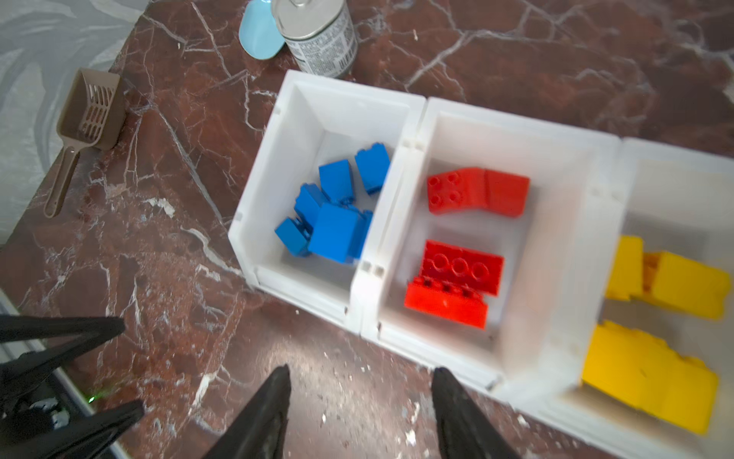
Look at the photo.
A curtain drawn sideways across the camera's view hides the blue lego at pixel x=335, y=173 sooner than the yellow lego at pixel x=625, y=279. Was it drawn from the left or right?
Left.
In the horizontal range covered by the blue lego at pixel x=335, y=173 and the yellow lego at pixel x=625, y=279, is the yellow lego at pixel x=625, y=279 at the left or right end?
Right.
